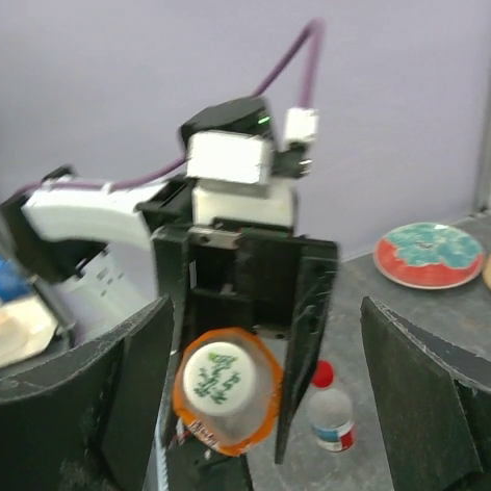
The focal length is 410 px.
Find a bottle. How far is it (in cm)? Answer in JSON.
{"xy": [329, 405], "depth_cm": 52.8}
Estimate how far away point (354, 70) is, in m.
0.756
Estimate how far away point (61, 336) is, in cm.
87.3
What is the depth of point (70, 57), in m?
0.621
